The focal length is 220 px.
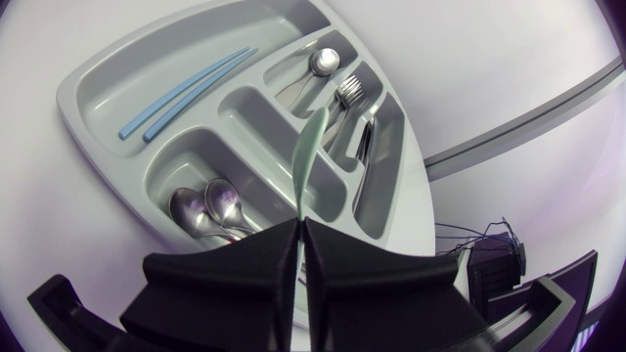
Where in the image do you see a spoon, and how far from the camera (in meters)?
[321,64], 0.304 meters

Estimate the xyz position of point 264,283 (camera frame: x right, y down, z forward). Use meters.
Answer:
(-0.007, 0.022, 0.037)

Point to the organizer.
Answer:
(93, 83)

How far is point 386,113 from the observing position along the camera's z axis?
1.188 feet

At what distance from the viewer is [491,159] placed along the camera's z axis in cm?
64.1

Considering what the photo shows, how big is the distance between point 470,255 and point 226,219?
0.922 metres

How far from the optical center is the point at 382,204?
23.1 cm

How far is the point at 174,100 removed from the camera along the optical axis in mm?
153

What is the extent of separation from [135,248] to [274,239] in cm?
10.8

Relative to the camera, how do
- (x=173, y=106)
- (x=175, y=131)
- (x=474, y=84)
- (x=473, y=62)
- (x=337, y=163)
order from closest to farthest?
1. (x=175, y=131)
2. (x=173, y=106)
3. (x=337, y=163)
4. (x=473, y=62)
5. (x=474, y=84)

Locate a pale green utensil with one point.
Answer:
(313, 155)

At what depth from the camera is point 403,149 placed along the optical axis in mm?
294

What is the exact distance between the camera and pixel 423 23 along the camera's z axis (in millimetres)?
484

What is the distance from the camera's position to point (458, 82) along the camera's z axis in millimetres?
548

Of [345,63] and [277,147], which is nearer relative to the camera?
[277,147]

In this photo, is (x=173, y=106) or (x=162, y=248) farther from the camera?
(x=173, y=106)

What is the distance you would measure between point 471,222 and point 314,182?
1118 millimetres

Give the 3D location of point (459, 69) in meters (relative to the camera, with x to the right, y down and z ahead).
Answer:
(0.482, -0.295, 0.521)

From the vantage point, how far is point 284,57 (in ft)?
0.618

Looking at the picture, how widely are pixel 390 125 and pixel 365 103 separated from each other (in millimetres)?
68
